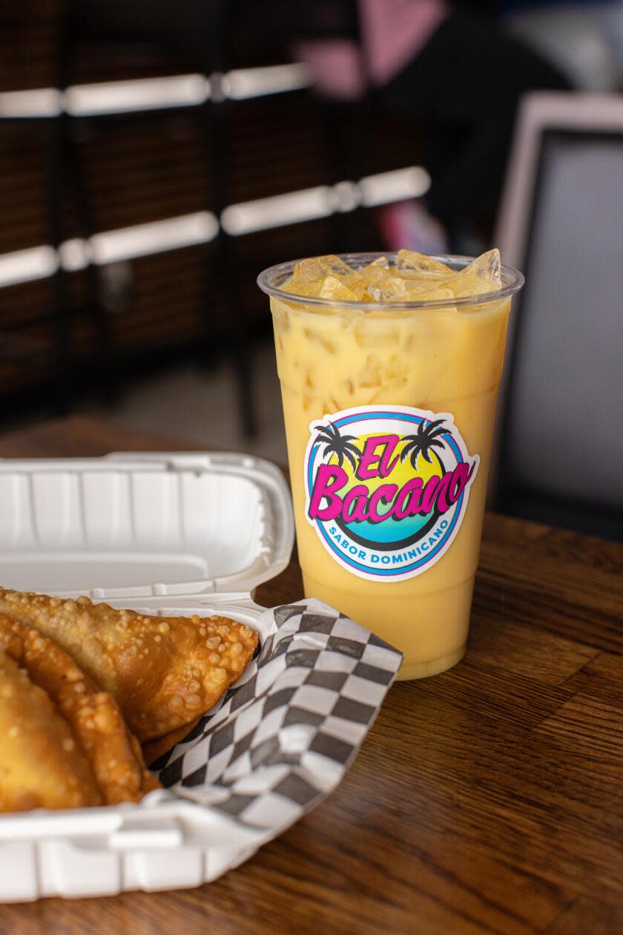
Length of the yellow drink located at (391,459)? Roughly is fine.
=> Maybe 0.15 m.
